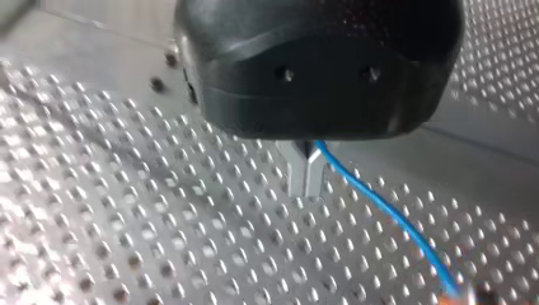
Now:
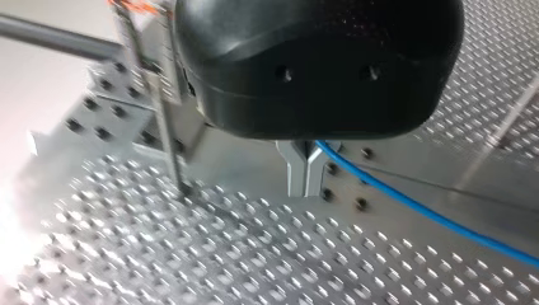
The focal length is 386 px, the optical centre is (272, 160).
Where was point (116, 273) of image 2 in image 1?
out of view
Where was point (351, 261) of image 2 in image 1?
[169, 151]
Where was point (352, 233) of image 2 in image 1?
[178, 125]
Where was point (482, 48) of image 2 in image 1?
out of view
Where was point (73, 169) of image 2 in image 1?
out of view
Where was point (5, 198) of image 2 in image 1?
out of view
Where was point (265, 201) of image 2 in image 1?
[83, 90]
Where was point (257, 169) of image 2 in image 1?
[83, 58]
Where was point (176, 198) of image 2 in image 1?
out of view
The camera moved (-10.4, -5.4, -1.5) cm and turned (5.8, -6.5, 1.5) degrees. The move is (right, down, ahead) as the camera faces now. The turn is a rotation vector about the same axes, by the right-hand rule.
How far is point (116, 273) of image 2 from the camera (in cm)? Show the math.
In image 1: out of view, so can't triangulate
Estimated depth ~ 27.9 cm
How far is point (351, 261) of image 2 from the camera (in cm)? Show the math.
In image 1: (169, 151)
Lens distortion: small
Corrected for the turn = (169, 151) rotated by (-5.8, 6.5, -1.5) degrees = (215, 192)
Shift in x = 215 - 351 = -136 px
Pixels from centre = 215 - 272 = -57 px
Depth = (focal length * move right - pixels from centre * move ahead) / shift = (386 * (-10.4) - (-57) * (-1.5)) / (-136) = (-4014.4 - 85.5) / (-136) = -4099.9 / (-136) = 30.1 cm
